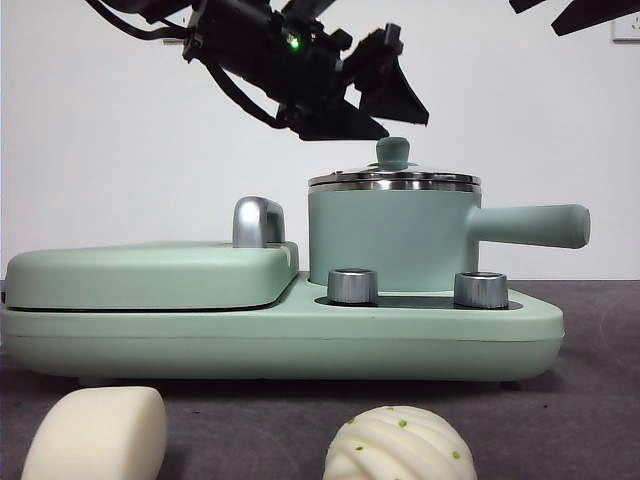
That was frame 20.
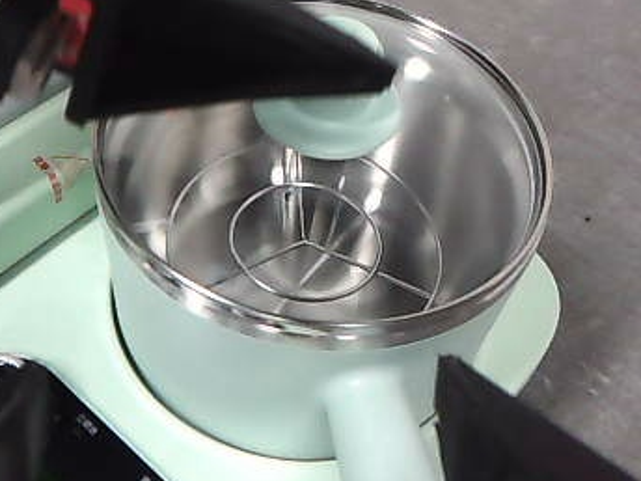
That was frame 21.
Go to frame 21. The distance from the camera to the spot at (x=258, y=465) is 31 centimeters.
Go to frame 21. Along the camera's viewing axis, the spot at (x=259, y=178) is 33 centimeters out.
